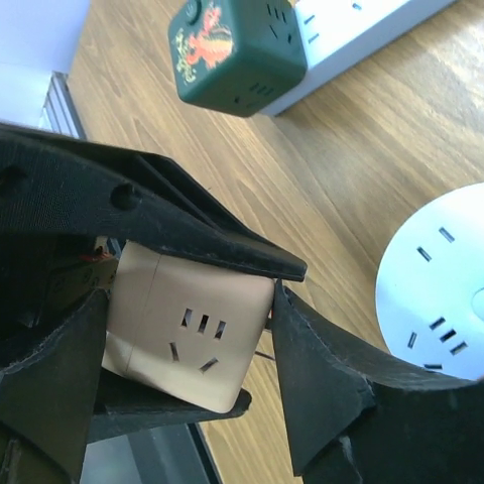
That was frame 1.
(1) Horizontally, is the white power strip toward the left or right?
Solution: right
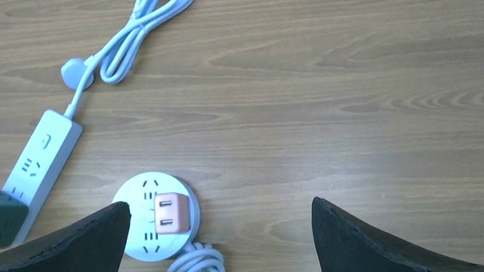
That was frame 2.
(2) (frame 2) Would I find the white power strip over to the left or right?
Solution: left
